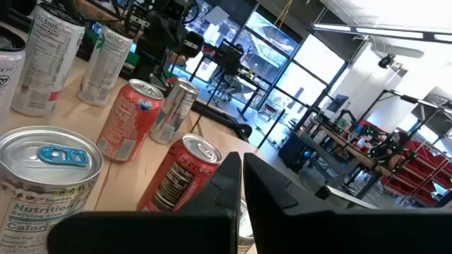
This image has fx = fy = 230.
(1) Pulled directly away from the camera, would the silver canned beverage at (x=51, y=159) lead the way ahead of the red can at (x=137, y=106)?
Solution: No
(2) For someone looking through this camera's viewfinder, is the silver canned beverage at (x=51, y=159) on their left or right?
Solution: Left
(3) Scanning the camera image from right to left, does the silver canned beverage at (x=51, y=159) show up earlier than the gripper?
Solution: No
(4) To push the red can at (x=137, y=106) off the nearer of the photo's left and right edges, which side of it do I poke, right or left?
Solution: Right
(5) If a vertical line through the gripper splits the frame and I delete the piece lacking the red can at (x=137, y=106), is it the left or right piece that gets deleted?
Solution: Right
